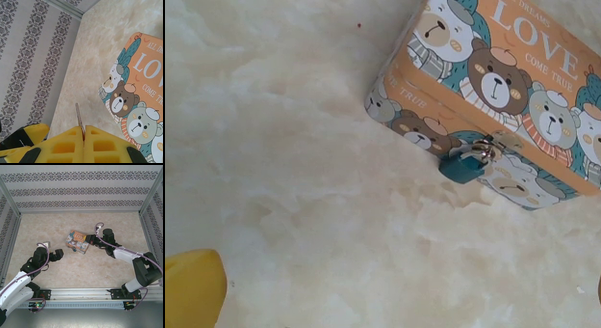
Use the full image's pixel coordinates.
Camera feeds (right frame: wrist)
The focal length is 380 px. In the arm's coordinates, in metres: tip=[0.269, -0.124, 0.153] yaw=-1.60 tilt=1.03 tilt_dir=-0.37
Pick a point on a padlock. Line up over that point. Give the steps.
Padlock: at (462, 168)
Where the gripper would land: (283, 303)
Error right in the picture ~ 0.106 m
Error up in the picture ~ 0.092 m
Picture right, in the arm's axes = (cos(yaw), sin(yaw)) = (cos(-1.60), sin(-1.60)) = (-0.029, -1.000)
Picture up, in the arm's axes = (-sin(yaw), cos(yaw)) = (1.000, -0.029)
Move = error right * picture right + error up * picture up = 0.106 * (-0.029, -1.000) + 0.092 * (1.000, -0.029) = (0.089, -0.109) m
Target = tip + move = (0.269, -0.124) + (0.089, -0.109) = (0.358, -0.233) m
Distance to move = sqrt(0.089**2 + (-0.109)**2) = 0.141 m
Lined up already (within 0.02 m)? 0.141 >= 0.02, so no
